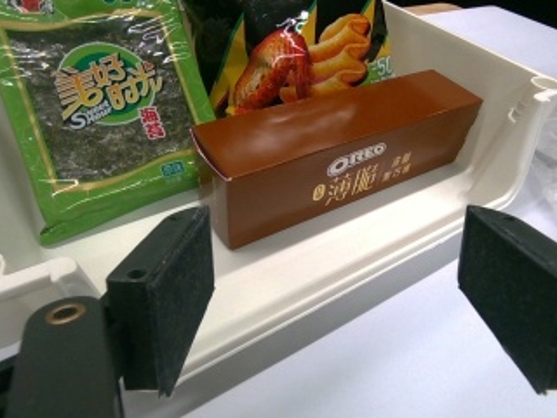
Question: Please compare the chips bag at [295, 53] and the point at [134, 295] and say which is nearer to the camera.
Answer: point at [134, 295]

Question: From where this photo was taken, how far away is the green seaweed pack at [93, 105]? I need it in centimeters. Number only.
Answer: 21.6

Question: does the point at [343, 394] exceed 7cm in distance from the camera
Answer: yes

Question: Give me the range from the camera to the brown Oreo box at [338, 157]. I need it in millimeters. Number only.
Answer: 204

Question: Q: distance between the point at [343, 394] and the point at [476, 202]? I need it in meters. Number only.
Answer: 0.155

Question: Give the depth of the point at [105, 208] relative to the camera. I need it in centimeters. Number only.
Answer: 21.5

